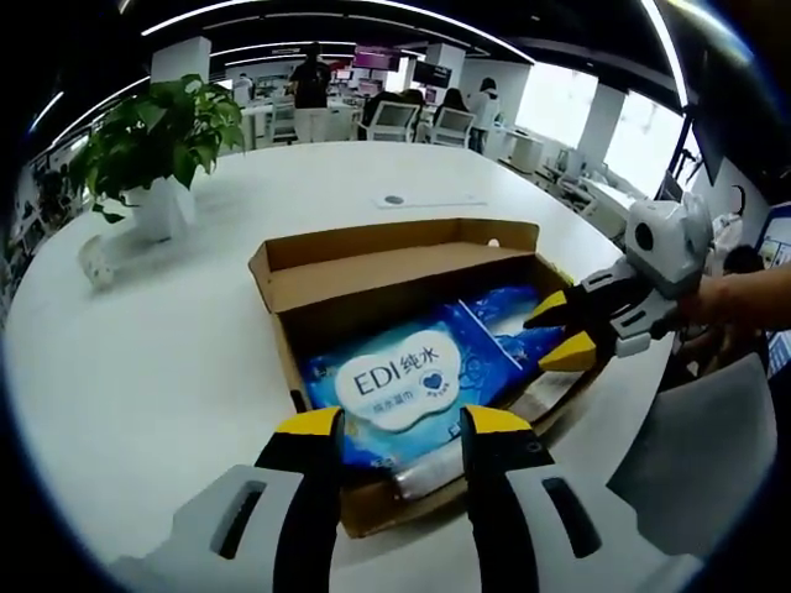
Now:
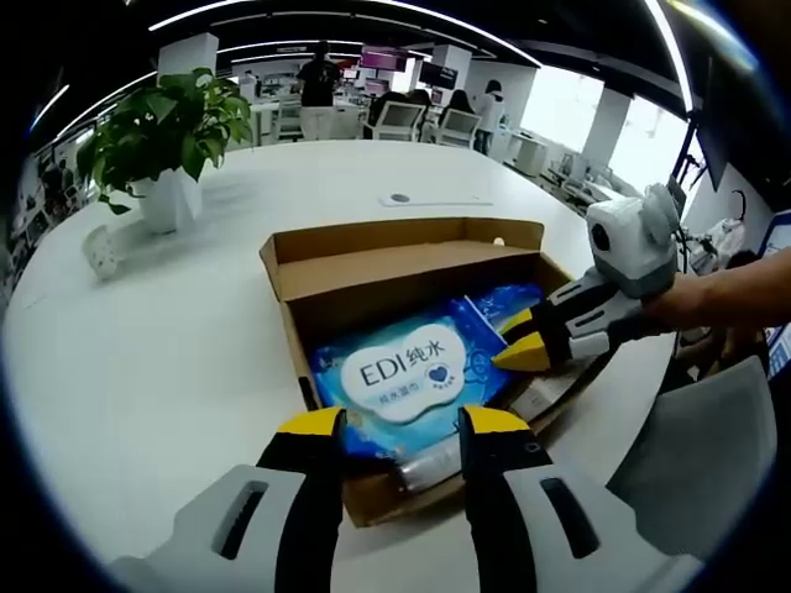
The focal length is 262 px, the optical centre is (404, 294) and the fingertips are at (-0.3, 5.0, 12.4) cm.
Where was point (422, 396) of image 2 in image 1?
[417, 404]
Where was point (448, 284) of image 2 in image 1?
[442, 289]
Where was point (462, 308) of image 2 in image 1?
[457, 313]
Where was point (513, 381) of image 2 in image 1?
[509, 386]
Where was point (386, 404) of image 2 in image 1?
[380, 413]
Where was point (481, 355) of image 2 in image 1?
[476, 360]
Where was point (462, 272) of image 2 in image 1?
[457, 276]
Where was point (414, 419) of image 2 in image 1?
[409, 427]
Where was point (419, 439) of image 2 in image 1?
[414, 447]
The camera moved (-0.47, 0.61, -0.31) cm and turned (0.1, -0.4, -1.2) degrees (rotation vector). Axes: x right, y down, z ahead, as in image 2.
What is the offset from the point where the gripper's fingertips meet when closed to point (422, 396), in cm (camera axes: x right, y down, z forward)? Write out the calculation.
In image 1: (417, 404)
Lens distortion: small
Corrected for the turn = (417, 404) rotated by (-0.1, 0.4, 1.2) degrees = (417, 405)
Shift in y = 405 - 396 = 9 px, too small to triangulate
Depth by eye: about 19.6 cm
Right of the camera: about 1.5 cm
Down from the camera: about 8.1 cm
Offset = (right, down, depth) - fingertips = (1.5, 8.1, 19.6) - (-0.3, 5.0, 12.4) = (1.8, 3.1, 7.2) cm
Would closing now pinch that exact spot? no
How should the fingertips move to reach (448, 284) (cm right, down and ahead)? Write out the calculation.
In image 1: (442, 289)
Lens distortion: small
Corrected for the turn = (442, 289) rotated by (-0.1, 0.4, 1.2) degrees = (444, 290)
Shift in y = 290 - 284 = 6 px, too small to triangulate
Depth by eye: about 24.3 cm
Right of the camera = (x - centre x) * depth / focal length = (448 - 404) * 24.3 / 262 = 4.1 cm
Down from the camera = (y - centre y) * depth / focal length = (284 - 294) * 24.3 / 262 = -0.9 cm
Offset = (right, down, depth) - fingertips = (4.1, -0.9, 24.3) - (-0.3, 5.0, 12.4) = (4.4, -5.9, 11.9) cm
Would closing now pinch that exact spot? no
